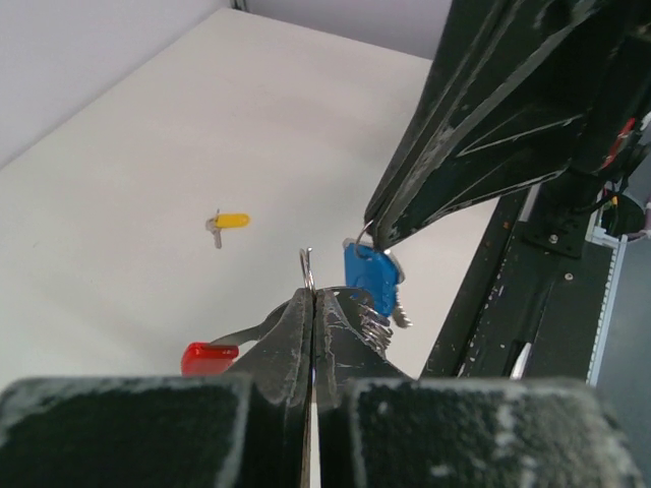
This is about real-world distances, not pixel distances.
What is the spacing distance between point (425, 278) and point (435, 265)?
0.077ft

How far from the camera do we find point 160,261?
56.6 centimetres

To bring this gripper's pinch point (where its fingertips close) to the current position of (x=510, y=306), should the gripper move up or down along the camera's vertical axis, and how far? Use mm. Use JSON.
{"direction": "down", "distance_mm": 55}

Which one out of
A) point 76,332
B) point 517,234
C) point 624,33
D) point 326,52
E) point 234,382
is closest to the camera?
point 234,382

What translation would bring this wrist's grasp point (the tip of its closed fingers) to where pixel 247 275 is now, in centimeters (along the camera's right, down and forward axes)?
(-9.5, 2.1, 40.1)

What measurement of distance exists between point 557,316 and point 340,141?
1.293ft

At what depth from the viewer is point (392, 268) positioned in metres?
0.157

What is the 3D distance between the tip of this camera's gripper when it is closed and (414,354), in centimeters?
36.7

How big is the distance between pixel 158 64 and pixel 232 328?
59.7 cm

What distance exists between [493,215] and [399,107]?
26.0 cm

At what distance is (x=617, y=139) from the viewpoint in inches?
6.01

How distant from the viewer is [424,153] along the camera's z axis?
0.449 feet

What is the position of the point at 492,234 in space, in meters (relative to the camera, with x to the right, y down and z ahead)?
(0.221, -0.013, 0.581)

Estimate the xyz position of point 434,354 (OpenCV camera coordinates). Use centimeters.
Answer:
(12.1, 12.2, 48.5)

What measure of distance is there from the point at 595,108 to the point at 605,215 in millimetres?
523

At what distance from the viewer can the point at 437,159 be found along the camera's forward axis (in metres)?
0.135

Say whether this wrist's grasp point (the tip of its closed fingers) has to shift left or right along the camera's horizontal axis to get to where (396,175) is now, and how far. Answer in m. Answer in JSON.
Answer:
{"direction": "right", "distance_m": 0.026}

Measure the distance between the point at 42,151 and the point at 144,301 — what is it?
0.367 m

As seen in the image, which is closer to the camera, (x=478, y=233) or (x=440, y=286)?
(x=440, y=286)

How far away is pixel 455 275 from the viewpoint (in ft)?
1.787

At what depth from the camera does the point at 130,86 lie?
80.0 cm

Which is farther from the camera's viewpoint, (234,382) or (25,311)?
(25,311)

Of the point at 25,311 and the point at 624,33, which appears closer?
the point at 624,33

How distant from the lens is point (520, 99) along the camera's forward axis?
0.144 meters

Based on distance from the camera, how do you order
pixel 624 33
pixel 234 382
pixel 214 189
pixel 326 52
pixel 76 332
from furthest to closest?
pixel 326 52, pixel 214 189, pixel 76 332, pixel 624 33, pixel 234 382

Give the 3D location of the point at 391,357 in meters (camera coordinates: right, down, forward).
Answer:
(0.073, 0.126, 0.484)

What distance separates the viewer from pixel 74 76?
29.08 inches
